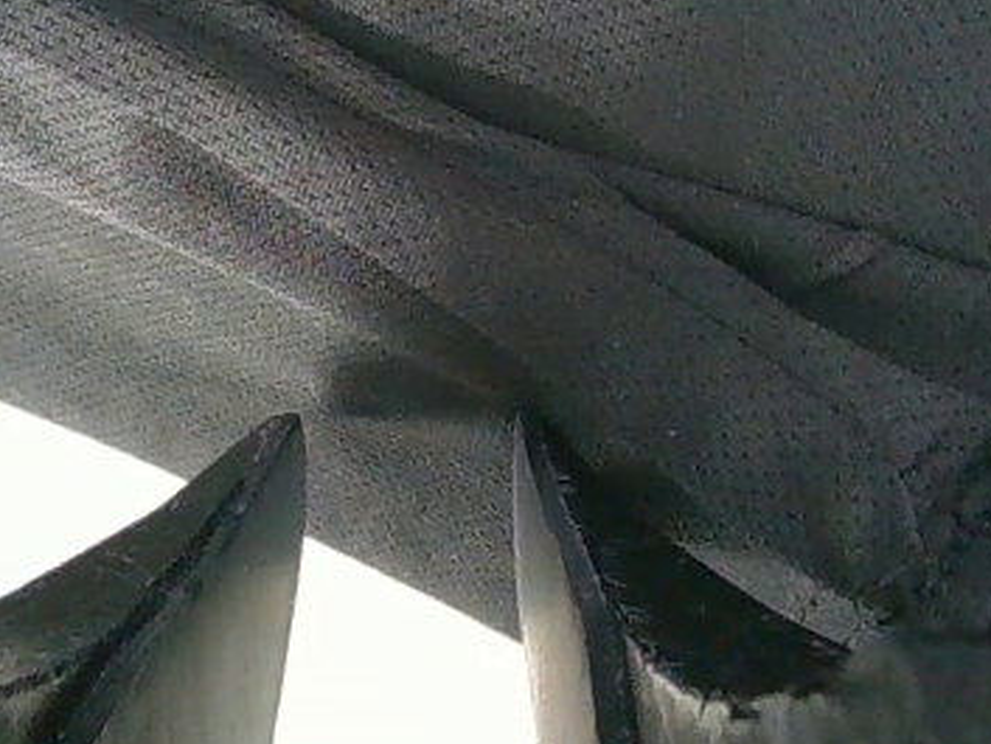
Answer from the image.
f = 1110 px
Current distance from fingertips to the black fabric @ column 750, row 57, in centimeters? Format: JSON

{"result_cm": 7.3}

